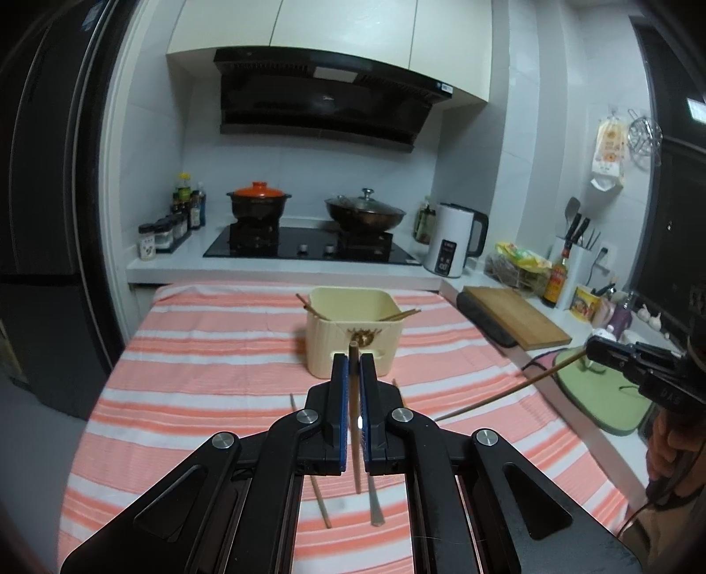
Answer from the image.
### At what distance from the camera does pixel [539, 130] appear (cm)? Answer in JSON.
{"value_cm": 79.6}

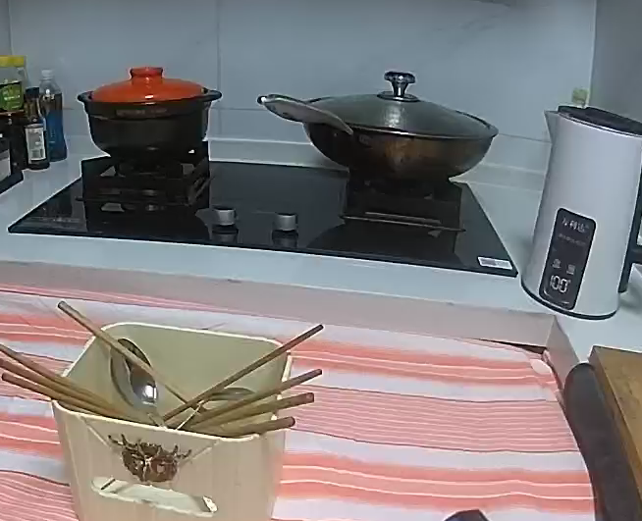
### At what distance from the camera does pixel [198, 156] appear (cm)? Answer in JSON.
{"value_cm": 106.4}

